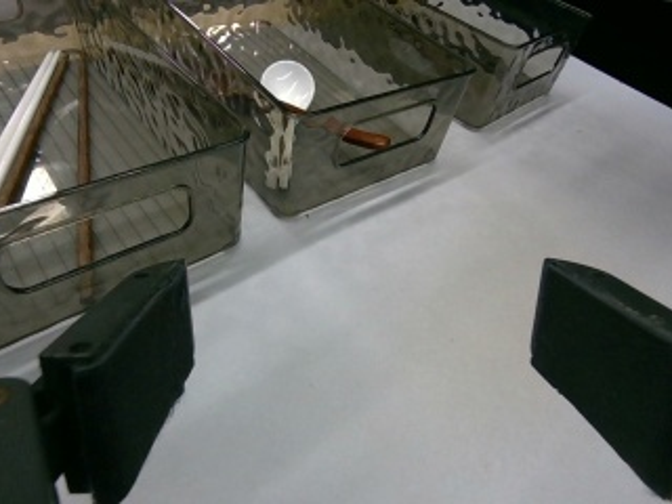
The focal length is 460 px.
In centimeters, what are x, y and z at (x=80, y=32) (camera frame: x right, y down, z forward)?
(-20.5, -17.6, 36.0)

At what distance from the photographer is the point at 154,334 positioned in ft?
0.26

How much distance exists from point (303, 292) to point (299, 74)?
0.655 ft

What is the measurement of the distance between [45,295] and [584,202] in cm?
37.0

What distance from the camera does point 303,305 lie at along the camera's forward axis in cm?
25.0

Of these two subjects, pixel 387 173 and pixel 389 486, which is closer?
pixel 389 486

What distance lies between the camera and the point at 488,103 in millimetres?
385

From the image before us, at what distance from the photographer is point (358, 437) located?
20.8 cm

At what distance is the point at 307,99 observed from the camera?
357 mm

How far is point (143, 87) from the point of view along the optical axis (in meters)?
0.30

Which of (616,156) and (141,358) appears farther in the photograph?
(616,156)

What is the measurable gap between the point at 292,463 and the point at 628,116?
49.6cm

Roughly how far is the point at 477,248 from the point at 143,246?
0.679 ft

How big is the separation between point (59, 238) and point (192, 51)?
0.476 ft

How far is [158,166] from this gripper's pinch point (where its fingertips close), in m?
0.12

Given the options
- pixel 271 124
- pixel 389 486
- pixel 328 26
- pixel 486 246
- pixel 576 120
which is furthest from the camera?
pixel 576 120

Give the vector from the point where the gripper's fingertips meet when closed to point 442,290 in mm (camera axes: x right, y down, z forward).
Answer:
(56, 16, 163)

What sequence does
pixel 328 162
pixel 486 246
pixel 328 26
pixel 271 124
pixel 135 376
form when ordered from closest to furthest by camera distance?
pixel 135 376, pixel 271 124, pixel 328 162, pixel 486 246, pixel 328 26

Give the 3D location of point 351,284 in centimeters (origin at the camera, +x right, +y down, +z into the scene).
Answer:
(0.9, 1.9, 26.7)

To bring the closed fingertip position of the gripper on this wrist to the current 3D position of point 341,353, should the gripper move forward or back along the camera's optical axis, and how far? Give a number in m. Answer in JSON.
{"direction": "forward", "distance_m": 0.121}

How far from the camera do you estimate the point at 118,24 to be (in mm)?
292

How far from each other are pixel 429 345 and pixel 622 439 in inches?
6.79

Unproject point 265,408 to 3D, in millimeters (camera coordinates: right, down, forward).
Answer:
(-33, 72, 209)

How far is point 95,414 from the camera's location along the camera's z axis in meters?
0.06

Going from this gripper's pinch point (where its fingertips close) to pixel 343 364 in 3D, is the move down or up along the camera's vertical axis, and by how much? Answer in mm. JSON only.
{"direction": "down", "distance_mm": 49}

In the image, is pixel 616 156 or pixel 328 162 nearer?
pixel 328 162

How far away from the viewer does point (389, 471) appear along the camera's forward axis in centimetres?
20.1
